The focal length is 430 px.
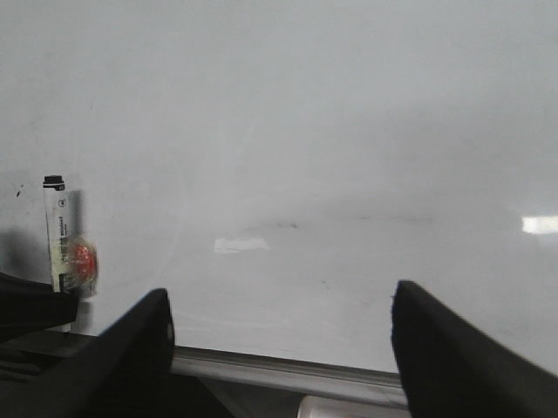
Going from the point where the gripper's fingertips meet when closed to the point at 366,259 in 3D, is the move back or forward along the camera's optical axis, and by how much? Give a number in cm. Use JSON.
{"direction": "forward", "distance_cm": 14.6}

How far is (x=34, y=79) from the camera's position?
389mm

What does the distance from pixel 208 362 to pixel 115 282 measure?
10.5 cm

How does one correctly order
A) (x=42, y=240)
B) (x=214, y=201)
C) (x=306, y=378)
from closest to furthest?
(x=306, y=378) → (x=214, y=201) → (x=42, y=240)

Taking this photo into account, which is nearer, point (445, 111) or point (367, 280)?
point (445, 111)

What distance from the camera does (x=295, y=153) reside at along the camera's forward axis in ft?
0.922

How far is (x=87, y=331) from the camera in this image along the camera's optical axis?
368 millimetres

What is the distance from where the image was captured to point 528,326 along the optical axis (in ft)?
0.746

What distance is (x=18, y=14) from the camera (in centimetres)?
39.5

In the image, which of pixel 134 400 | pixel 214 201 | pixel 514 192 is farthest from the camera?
pixel 214 201

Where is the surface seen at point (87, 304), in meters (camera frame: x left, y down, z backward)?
(0.166, 0.089, -0.367)

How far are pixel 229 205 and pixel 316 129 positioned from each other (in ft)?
0.274

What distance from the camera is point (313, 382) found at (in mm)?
279

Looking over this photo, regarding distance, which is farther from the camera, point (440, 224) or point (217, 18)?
point (217, 18)

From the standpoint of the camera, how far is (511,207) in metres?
0.229

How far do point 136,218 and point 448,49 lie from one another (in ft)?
0.828

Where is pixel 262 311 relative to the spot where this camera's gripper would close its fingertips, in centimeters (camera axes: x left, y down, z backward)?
(1.4, 4.5, -17.8)

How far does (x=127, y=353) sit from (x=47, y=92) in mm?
370

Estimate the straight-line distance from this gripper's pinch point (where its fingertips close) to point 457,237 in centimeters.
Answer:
15.8

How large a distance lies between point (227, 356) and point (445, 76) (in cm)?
23.4

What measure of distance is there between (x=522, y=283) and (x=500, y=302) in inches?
0.61

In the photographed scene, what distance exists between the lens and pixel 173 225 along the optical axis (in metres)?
0.326

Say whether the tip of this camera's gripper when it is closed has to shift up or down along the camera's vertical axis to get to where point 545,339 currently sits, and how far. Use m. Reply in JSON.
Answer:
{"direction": "down", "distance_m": 0.041}

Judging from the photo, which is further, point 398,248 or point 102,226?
point 102,226

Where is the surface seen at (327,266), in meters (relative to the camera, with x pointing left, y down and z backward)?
(-0.029, 0.043, -0.274)

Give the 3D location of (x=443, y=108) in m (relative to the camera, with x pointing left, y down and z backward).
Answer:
(-0.090, -0.051, -0.241)

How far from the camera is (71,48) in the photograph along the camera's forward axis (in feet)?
1.203
